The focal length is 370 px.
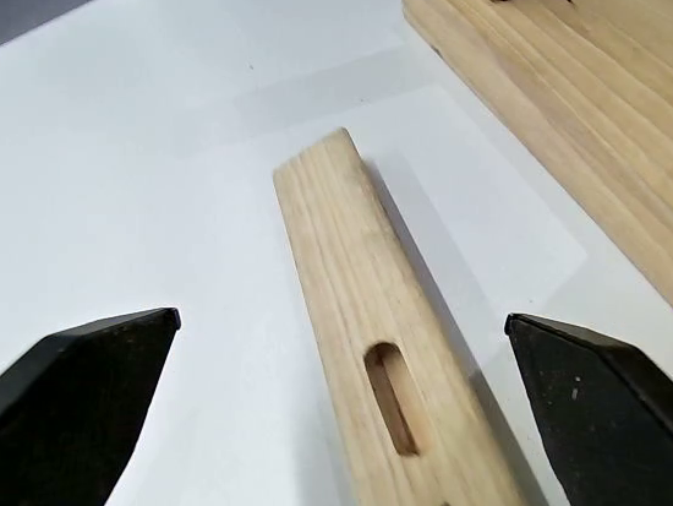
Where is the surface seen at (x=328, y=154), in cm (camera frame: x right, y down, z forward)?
(-0.3, -4.2, 16.8)

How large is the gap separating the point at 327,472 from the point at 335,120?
0.572 ft

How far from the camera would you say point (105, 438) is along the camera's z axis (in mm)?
68

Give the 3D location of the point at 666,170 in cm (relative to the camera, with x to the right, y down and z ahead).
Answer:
(10.3, -2.6, 11.5)

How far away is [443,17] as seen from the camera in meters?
0.21

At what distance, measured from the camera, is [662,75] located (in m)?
0.14

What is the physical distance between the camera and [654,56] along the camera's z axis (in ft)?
0.47

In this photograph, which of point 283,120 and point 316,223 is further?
point 283,120

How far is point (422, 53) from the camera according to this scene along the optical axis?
0.23m

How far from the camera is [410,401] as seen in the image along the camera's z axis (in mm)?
103

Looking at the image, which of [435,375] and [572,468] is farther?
[435,375]

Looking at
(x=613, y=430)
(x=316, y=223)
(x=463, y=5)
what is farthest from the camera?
(x=463, y=5)

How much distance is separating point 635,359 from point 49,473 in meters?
0.10

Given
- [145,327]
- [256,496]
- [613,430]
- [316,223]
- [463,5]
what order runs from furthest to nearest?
[463,5]
[316,223]
[256,496]
[145,327]
[613,430]

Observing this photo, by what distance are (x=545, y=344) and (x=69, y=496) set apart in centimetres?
9.4

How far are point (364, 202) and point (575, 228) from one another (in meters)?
0.08

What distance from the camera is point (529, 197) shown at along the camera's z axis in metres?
0.15

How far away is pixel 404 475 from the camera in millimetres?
93

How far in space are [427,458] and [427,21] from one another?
0.741 ft

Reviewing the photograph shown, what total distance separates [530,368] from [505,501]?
34 mm

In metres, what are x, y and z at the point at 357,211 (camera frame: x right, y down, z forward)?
(0.008, -0.016, 0.146)

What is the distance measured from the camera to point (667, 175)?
0.11 m

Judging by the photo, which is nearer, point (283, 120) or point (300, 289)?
point (300, 289)
